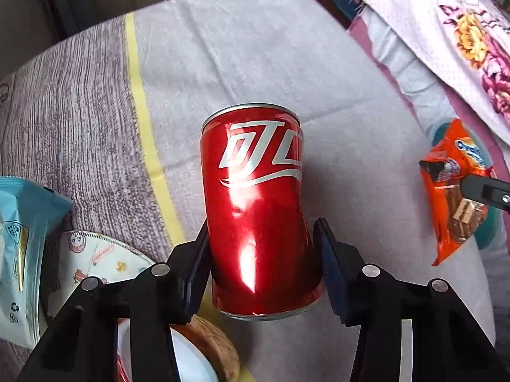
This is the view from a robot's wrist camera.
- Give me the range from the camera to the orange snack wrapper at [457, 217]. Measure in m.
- 0.133m
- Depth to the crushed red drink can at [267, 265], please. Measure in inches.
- 3.5in
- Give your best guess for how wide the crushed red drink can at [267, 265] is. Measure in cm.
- 4.1cm
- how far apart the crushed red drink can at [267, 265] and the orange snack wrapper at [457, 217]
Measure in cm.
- 14.6cm
